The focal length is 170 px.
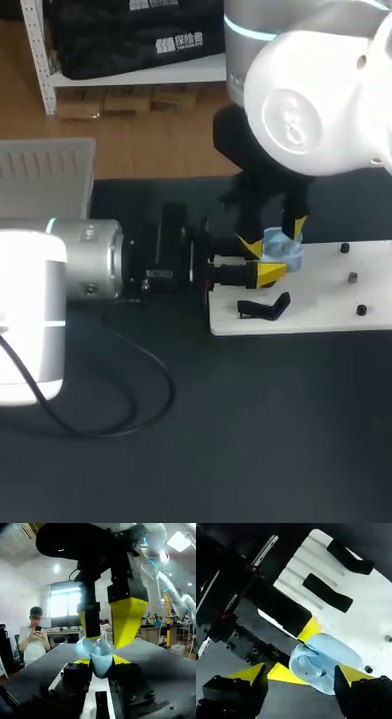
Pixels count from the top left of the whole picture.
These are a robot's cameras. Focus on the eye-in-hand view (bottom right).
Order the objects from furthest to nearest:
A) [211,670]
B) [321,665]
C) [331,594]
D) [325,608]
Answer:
[211,670] > [325,608] > [331,594] > [321,665]

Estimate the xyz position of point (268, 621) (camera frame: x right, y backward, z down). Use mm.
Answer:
(-39, -259, 0)

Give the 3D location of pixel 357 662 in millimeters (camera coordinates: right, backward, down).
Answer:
(45, -113, 31)

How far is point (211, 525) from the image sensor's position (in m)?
0.242

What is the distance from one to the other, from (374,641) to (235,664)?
231 mm

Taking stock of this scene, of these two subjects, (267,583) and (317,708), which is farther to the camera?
(317,708)

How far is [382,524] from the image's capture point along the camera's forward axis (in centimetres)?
23.2

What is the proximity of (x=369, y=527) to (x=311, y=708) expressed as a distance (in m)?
0.332

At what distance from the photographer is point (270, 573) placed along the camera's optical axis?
9.85 inches

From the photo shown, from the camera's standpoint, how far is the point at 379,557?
240 millimetres

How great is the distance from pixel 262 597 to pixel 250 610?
5.41 inches

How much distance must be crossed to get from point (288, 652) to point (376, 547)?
22.6 centimetres

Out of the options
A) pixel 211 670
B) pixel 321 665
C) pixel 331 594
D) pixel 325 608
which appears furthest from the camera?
pixel 211 670

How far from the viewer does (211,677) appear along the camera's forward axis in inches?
10.82

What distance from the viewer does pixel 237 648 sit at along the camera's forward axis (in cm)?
13.6

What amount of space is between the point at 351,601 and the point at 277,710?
0.227m

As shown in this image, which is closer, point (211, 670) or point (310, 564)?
point (310, 564)

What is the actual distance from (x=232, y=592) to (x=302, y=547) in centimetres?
15.6

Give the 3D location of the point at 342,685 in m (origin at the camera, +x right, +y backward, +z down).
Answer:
(0.027, -0.091, 0.038)

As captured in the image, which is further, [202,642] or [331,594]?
[331,594]

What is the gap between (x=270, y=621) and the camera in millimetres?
251

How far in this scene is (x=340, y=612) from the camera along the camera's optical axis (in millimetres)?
246

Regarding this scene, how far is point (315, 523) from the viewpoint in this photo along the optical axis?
0.779 ft
